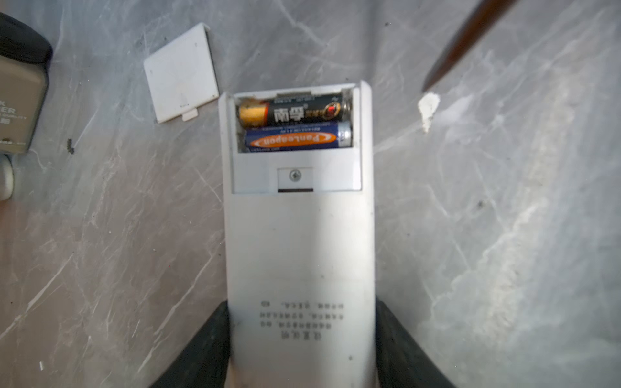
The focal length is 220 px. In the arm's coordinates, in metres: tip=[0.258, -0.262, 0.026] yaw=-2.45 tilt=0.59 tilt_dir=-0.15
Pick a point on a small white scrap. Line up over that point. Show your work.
Small white scrap: pixel (429, 107)
Going straight down, the gripper lands at: (300, 315)
Offset right in the picture: about 0.048 m
Offset up in the picture: about 0.082 m
Picture right, in the arm's axes = (cos(yaw), sin(yaw)) = (cos(-2.45), sin(-2.45)) = (-0.770, -0.638)
Picture up, in the arm's axes = (-sin(yaw), cos(yaw)) = (0.638, -0.770)
Move = offset right * picture right + offset up * picture up = 0.048 * (-0.770, -0.638) + 0.082 * (0.638, -0.770) = (0.015, -0.094) m
New position = tip + move = (0.258, -0.262) + (0.015, -0.094) = (0.273, -0.356) m
Length of the move = sqrt(0.015^2 + (-0.094)^2) = 0.095 m
Already lined up (within 0.02 m)? 0.095 >= 0.02, so no
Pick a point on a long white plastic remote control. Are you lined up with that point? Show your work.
Long white plastic remote control: pixel (299, 255)
Going straight down, the gripper lands at: (300, 315)
Offset right in the picture: about 0.004 m
Offset up in the picture: about 0.028 m
Picture right, in the arm's axes = (cos(yaw), sin(yaw)) = (cos(-2.45), sin(-2.45)) = (-0.770, -0.638)
Picture up, in the arm's axes = (-sin(yaw), cos(yaw)) = (0.638, -0.770)
Move = offset right * picture right + offset up * picture up = 0.004 * (-0.770, -0.638) + 0.028 * (0.638, -0.770) = (0.015, -0.024) m
New position = tip + move = (0.258, -0.262) + (0.015, -0.024) = (0.273, -0.286) m
Length of the move = sqrt(0.015^2 + (-0.024)^2) = 0.028 m
Lined up (within 0.02 m)? 0.028 >= 0.02, so no
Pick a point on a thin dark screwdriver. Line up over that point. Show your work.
Thin dark screwdriver: pixel (460, 40)
Going straight down, the gripper lands at: (300, 315)
Offset right in the picture: about 0.058 m
Offset up in the picture: about 0.103 m
Picture right, in the arm's axes = (cos(yaw), sin(yaw)) = (cos(-2.45), sin(-2.45)) = (-0.770, -0.638)
Picture up, in the arm's axes = (-sin(yaw), cos(yaw)) = (0.638, -0.770)
Move = offset right * picture right + offset up * picture up = 0.058 * (-0.770, -0.638) + 0.103 * (0.638, -0.770) = (0.021, -0.116) m
New position = tip + move = (0.258, -0.262) + (0.021, -0.116) = (0.279, -0.378) m
Length of the move = sqrt(0.021^2 + (-0.116)^2) = 0.118 m
Already lined up (within 0.02 m)? 0.118 >= 0.02, so no
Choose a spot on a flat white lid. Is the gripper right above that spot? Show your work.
Flat white lid: pixel (181, 73)
Going straight down, the gripper lands at: (300, 315)
Offset right in the picture: about -0.079 m
Offset up in the picture: about 0.113 m
Picture right, in the arm's axes = (cos(yaw), sin(yaw)) = (cos(-2.45), sin(-2.45)) = (-0.770, -0.638)
Picture up, in the arm's axes = (-sin(yaw), cos(yaw)) = (0.638, -0.770)
Move = offset right * picture right + offset up * picture up = -0.079 * (-0.770, -0.638) + 0.113 * (0.638, -0.770) = (0.133, -0.037) m
New position = tip + move = (0.258, -0.262) + (0.133, -0.037) = (0.391, -0.299) m
Length of the move = sqrt(0.133^2 + (-0.037)^2) = 0.138 m
Lined up (within 0.02 m)? 0.138 >= 0.02, so no
